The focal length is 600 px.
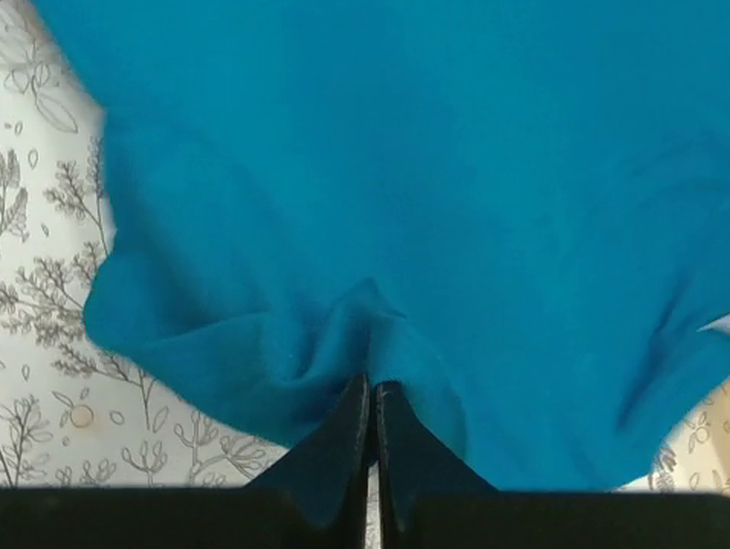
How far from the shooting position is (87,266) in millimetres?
249

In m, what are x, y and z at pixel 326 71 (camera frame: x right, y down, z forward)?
(-0.017, -0.087, 0.264)

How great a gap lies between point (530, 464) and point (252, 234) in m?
0.160

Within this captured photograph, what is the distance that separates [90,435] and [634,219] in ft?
0.868

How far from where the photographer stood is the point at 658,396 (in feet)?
0.916

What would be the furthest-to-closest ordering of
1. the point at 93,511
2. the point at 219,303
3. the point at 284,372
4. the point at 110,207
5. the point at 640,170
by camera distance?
the point at 640,170 > the point at 110,207 > the point at 219,303 > the point at 284,372 > the point at 93,511

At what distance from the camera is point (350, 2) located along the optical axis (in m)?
0.267

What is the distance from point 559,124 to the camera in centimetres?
28.4

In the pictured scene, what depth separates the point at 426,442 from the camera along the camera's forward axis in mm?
96

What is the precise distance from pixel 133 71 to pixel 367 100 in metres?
0.096

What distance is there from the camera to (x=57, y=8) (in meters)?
0.239

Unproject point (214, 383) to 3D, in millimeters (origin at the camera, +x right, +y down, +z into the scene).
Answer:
(-43, 31, 171)

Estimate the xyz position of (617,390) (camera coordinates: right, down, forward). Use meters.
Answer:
(0.122, 0.056, 0.282)

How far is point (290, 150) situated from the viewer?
10.13 inches

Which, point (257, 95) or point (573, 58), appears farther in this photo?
point (573, 58)

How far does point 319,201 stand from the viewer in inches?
10.16

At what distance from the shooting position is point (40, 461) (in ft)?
0.789

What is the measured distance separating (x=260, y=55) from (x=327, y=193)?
64 millimetres

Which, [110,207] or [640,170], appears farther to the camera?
[640,170]

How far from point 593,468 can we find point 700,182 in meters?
0.152

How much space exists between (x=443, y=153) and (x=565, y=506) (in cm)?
24.9

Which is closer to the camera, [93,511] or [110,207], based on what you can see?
[93,511]

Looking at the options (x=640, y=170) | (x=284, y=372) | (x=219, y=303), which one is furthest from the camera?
(x=640, y=170)
